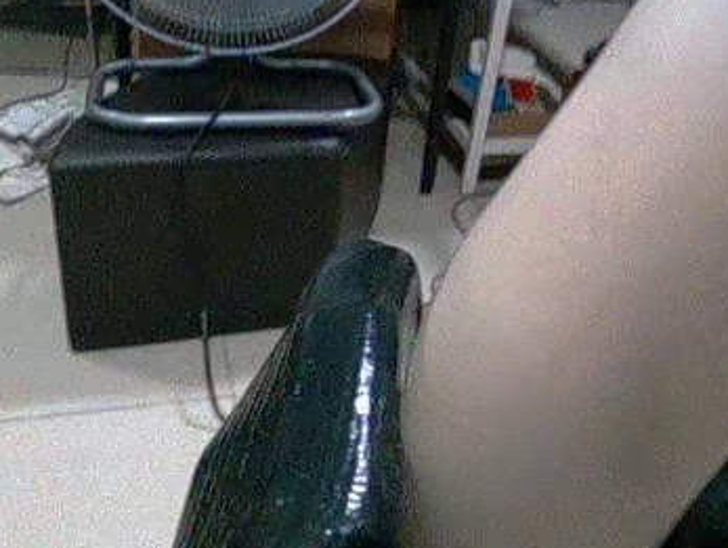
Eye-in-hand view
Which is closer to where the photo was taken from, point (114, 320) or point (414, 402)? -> Point (414, 402).
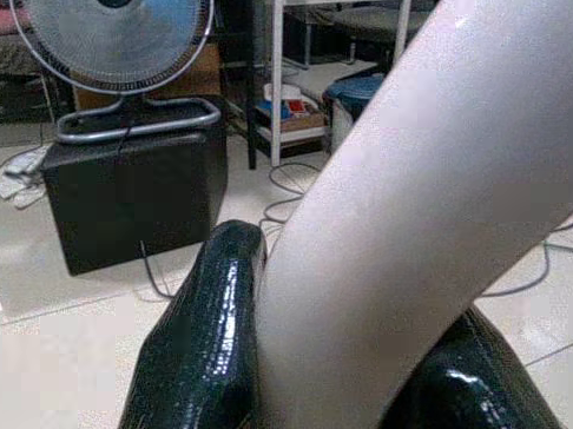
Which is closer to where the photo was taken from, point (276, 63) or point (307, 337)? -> Point (307, 337).
